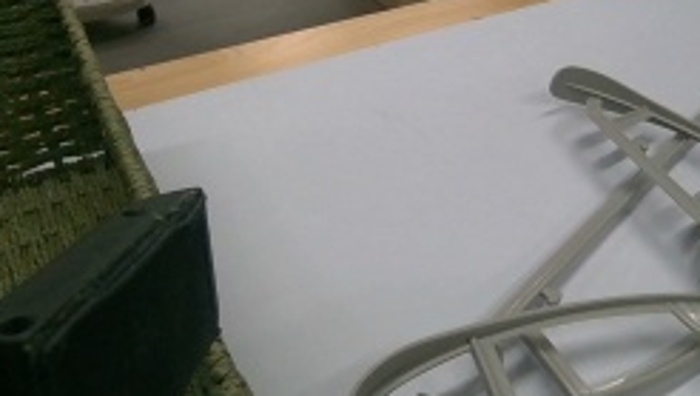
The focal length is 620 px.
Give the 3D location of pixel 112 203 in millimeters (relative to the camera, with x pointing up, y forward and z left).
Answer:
(-3, 368, 132)

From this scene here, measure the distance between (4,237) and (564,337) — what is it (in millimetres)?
296

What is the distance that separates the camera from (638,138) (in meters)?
0.418

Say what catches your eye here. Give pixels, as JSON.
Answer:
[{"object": "hangers", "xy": [684, 135]}]

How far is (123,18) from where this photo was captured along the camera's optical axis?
189.7 cm

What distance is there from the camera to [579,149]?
410 millimetres

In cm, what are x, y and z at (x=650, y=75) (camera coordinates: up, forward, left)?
(10.3, 48.7, -25.3)

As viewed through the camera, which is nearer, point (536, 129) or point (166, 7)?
point (536, 129)

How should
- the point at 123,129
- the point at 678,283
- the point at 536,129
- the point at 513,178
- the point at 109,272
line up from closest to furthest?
the point at 109,272 → the point at 123,129 → the point at 678,283 → the point at 513,178 → the point at 536,129

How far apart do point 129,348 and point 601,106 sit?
418 millimetres

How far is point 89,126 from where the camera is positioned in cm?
38.6

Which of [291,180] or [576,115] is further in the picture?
[576,115]

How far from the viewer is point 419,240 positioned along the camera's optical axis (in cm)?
34.8

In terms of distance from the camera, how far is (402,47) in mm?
526

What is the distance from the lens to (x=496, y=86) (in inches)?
18.71

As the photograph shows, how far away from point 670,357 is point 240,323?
8.17 inches

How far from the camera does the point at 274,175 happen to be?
0.396 m

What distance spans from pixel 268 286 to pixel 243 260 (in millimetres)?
24
